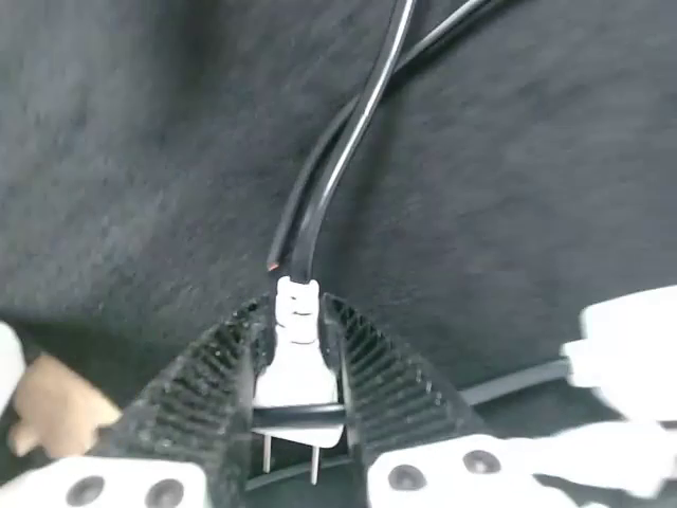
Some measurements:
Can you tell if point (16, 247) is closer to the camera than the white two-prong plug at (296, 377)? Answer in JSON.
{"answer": false}
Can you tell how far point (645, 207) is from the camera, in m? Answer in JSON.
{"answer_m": 0.136}
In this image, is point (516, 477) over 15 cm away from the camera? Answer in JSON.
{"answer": false}
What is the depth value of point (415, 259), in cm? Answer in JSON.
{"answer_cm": 14.3}
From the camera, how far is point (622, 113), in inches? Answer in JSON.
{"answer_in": 5.4}
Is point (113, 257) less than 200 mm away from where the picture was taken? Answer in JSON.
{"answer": true}
